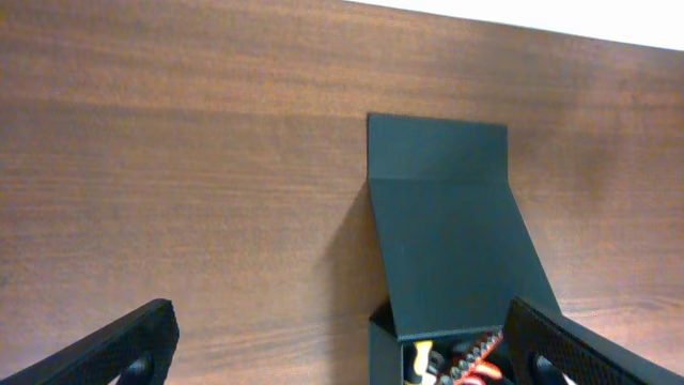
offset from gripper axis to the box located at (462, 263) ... right by 13 centimetres / down by 17 centimetres
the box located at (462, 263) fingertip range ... 33 centimetres
